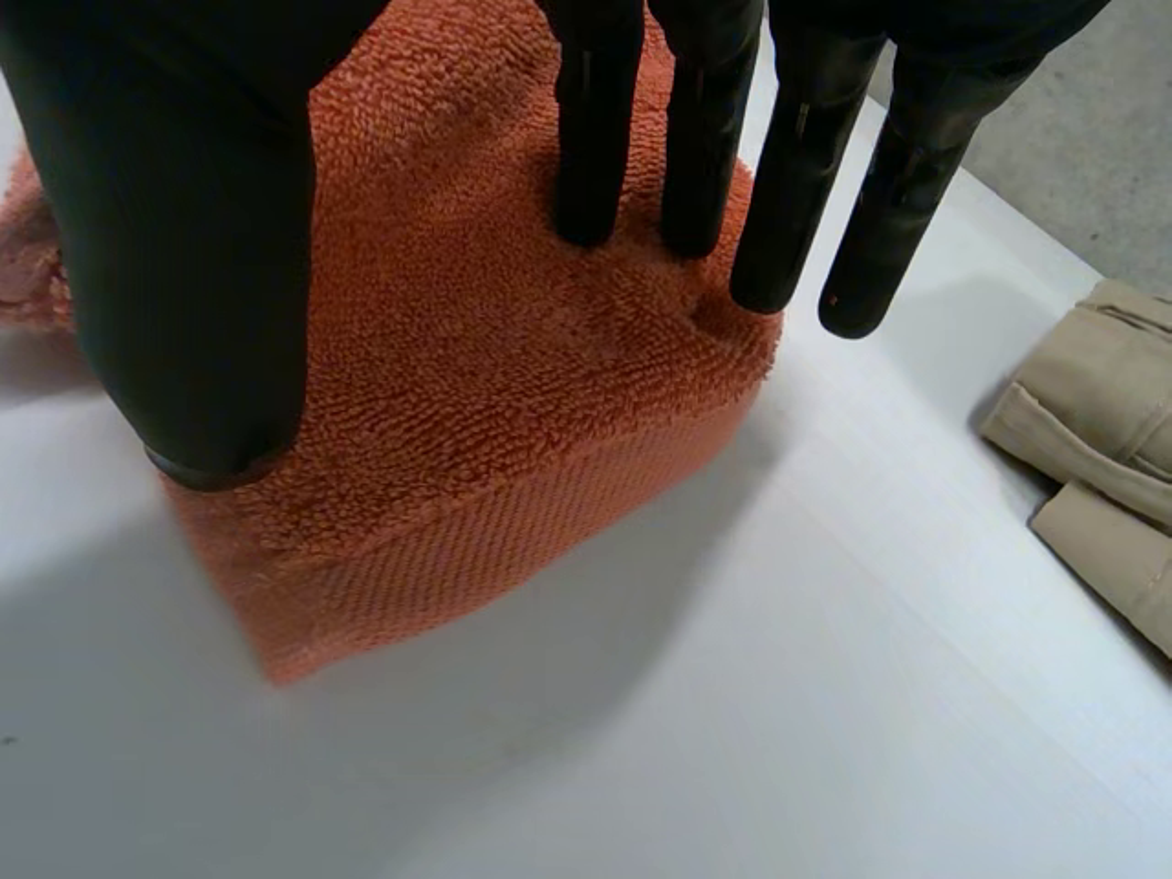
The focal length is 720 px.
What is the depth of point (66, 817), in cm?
8.2
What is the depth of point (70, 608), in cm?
9.5
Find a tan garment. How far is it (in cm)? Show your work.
Position in the image: (1108, 544)
Endpoints: (1098, 590), (1154, 530)
Span in pixels = sqrt((1154 - 1098)^2 + (590 - 530)^2) = 82 px
Physical span ≈ 2.4 cm
Depth = focal length * physical span / span in pixels = 720 * 2.4 / 82 = 21.1 cm
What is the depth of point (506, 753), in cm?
10.4
